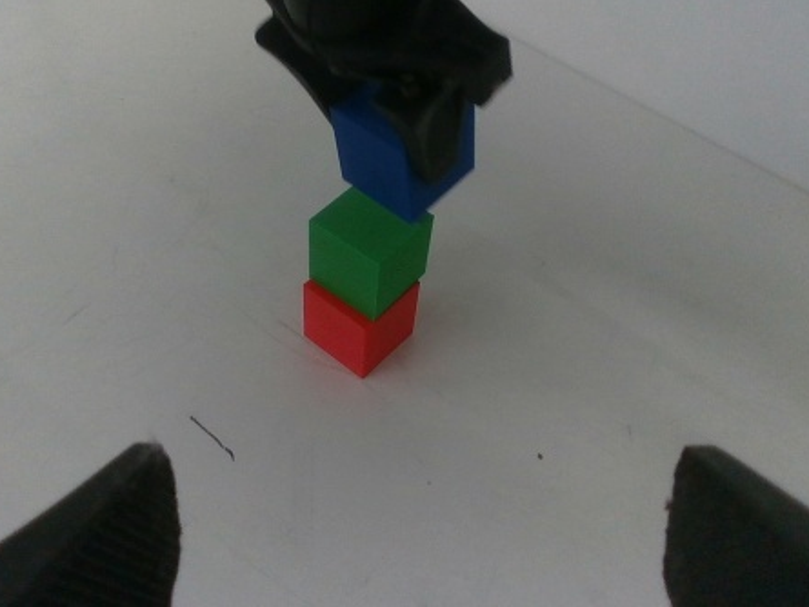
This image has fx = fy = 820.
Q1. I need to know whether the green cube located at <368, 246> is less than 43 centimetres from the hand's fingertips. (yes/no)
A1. Yes.

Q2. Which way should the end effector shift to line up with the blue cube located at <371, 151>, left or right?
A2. From what I can see, left.

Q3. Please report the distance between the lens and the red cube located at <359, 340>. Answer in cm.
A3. It's roughly 47.2 centimetres from the lens.

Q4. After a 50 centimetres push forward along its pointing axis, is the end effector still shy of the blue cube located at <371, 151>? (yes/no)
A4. No.

